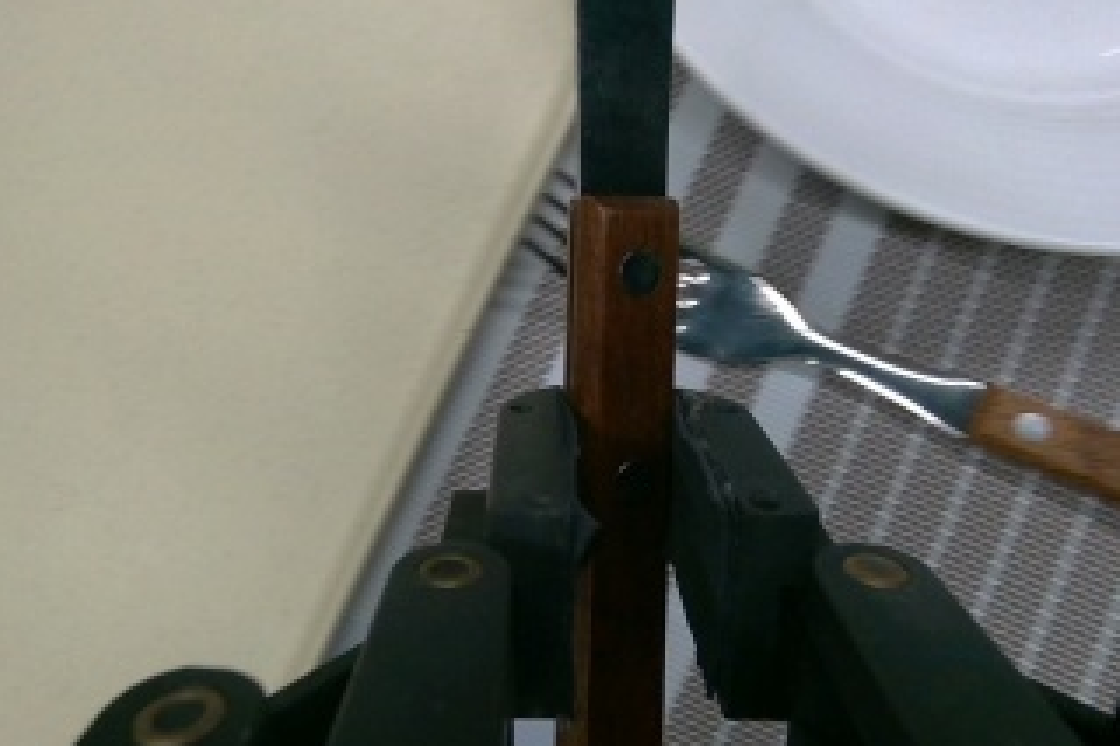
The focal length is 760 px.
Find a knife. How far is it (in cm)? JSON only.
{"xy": [621, 229], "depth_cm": 8.6}
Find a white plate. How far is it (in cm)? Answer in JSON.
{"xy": [1062, 117], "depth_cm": 15.5}
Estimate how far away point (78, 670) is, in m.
0.17
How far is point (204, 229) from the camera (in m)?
0.18
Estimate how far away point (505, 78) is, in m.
0.18
